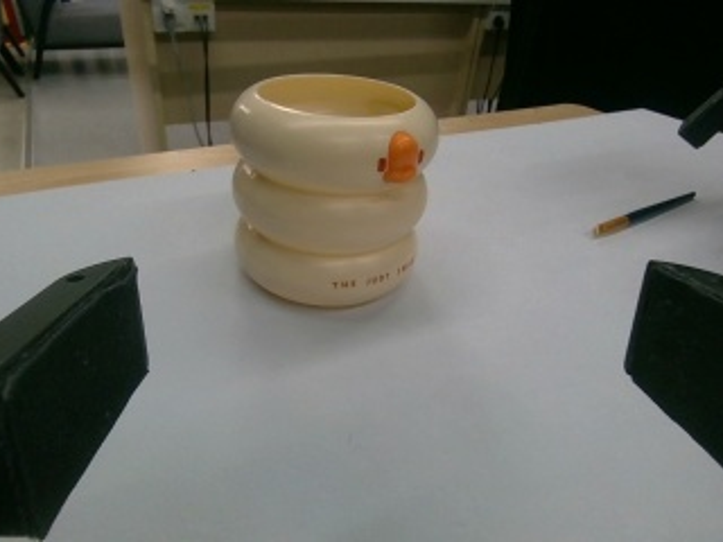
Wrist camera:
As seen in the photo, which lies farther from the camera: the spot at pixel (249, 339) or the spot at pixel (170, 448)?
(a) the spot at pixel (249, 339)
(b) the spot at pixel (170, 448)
a
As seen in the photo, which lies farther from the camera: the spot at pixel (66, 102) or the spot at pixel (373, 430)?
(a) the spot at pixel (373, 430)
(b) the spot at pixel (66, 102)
b
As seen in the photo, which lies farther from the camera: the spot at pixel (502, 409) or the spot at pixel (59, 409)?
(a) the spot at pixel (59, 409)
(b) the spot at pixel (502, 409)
b
